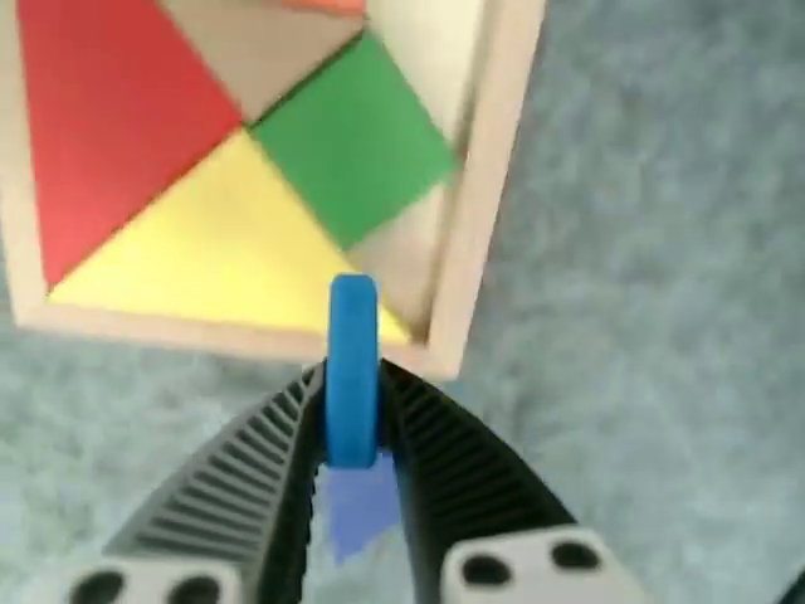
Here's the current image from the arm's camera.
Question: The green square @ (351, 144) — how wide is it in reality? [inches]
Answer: ~1.5 inches

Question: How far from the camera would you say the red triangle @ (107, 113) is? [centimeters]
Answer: ~13.6 centimeters

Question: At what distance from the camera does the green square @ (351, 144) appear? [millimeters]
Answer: ~138 millimeters

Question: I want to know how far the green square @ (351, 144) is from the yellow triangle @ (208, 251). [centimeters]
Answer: ~4.7 centimeters

